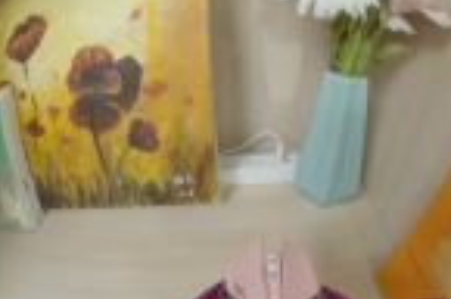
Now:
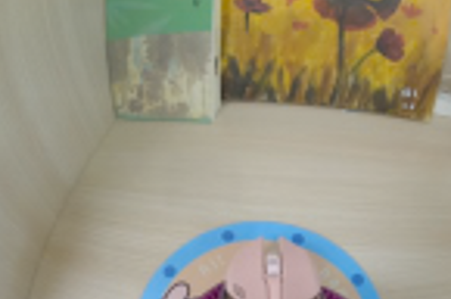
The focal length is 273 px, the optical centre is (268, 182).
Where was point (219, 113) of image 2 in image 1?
[41, 221]
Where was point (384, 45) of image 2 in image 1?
[136, 138]
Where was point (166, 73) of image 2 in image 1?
[1, 196]
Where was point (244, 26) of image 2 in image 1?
[34, 148]
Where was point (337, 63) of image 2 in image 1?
[102, 168]
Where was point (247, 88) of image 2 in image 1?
[53, 199]
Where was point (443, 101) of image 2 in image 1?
[251, 167]
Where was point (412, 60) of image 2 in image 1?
[171, 145]
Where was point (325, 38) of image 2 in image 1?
[86, 148]
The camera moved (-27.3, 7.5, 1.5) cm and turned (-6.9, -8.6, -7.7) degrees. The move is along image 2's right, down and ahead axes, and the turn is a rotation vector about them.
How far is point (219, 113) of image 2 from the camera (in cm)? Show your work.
Same point in image 1: (41, 221)
Lens distortion: too large to triangulate
Depth ≈ 38.5 cm
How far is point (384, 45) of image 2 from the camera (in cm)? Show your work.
Same point in image 1: (136, 138)
Lens distortion: too large to triangulate
Depth ≈ 32.0 cm
